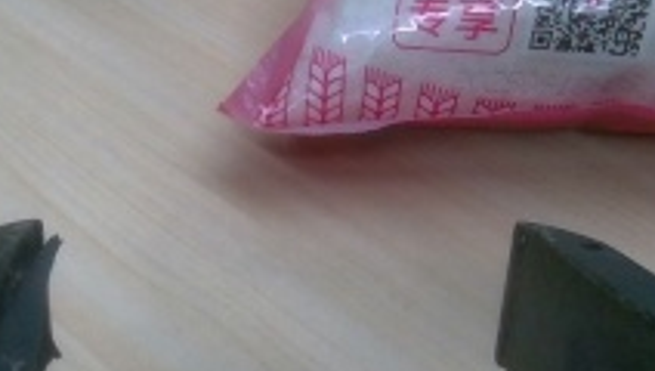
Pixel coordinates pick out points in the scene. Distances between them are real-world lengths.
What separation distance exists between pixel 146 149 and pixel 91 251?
0.104 ft

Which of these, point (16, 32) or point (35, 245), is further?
point (16, 32)

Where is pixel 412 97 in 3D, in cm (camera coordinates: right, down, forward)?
(1.8, -2.0, 15.7)

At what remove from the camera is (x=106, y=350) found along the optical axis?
136 millimetres

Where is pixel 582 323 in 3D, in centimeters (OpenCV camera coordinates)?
(3.0, 1.7, 8.7)

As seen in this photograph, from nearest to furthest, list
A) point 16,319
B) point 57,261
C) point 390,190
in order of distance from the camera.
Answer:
point 16,319 → point 57,261 → point 390,190

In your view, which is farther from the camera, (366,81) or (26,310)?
(366,81)

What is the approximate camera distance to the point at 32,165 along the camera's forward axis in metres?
0.160

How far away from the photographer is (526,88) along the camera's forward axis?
15.9cm

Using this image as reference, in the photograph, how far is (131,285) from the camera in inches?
5.73

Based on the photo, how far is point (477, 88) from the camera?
15.8 cm

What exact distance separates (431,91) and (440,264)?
0.039m

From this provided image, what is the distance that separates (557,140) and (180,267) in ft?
0.335

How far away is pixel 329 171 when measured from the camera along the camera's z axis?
0.558 feet

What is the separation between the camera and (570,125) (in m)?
0.175

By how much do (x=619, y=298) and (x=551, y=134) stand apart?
0.110 meters

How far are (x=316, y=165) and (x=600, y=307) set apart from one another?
0.312ft

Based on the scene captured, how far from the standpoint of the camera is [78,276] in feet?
0.476

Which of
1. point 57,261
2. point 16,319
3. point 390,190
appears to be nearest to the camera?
point 16,319

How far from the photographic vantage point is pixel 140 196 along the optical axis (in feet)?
0.522

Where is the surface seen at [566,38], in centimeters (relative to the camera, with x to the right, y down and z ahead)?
(4.9, -3.1, 15.3)

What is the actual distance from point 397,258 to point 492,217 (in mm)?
26

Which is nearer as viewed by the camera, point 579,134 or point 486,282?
point 486,282
